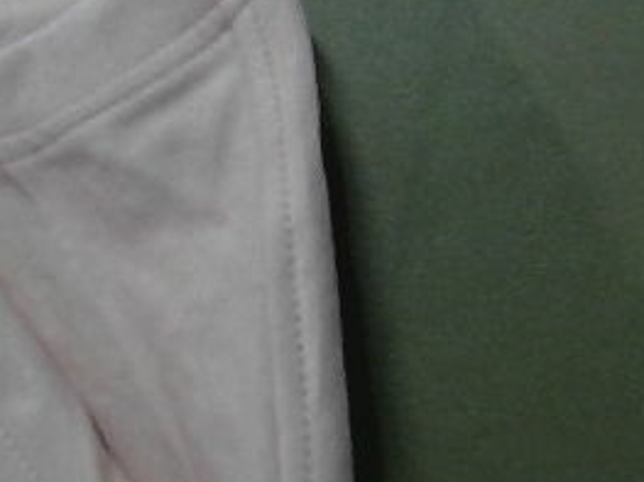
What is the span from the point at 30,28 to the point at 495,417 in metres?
0.108

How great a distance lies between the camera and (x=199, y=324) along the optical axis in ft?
0.636

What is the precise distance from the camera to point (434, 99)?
0.199 meters

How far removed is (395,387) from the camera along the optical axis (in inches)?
7.79

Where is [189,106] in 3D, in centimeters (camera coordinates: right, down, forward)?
(-2.3, -2.4, 19.9)

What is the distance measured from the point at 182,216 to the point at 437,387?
53 mm

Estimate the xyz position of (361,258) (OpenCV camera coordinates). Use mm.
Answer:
(7, 3, 199)

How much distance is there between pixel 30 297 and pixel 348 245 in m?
0.059

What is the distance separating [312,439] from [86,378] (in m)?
0.049

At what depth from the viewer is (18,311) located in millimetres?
203

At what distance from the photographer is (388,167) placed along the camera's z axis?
199 mm

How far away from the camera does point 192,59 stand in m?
0.199

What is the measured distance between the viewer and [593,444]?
7.67 inches

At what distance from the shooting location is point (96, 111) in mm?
201

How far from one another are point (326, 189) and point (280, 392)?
4.0cm

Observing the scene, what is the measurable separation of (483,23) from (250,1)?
1.58 inches

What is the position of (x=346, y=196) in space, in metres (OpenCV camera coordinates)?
(0.004, -0.008, 0.199)

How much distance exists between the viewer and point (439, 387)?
0.647 feet
